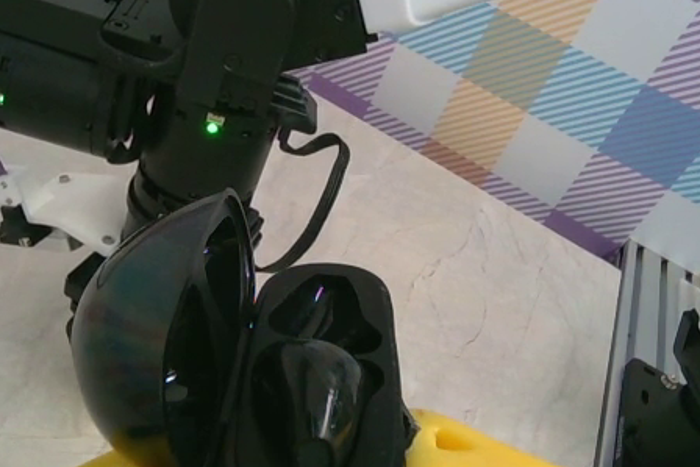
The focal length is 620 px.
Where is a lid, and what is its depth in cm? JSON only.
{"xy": [163, 313], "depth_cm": 6.4}
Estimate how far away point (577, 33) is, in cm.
65.1
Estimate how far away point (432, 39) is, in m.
0.727
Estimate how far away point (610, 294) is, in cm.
62.4
